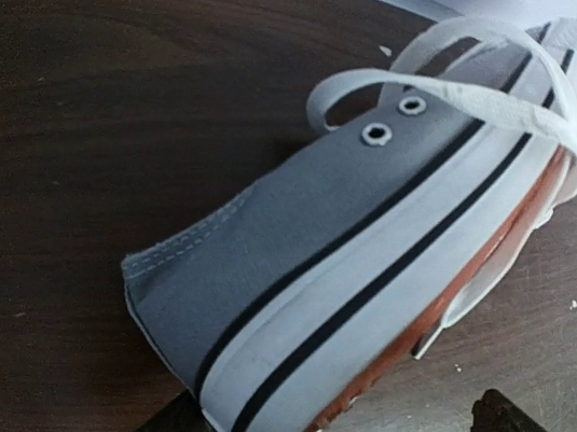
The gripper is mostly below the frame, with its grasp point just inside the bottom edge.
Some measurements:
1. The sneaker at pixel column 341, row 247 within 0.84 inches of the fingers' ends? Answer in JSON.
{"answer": false}
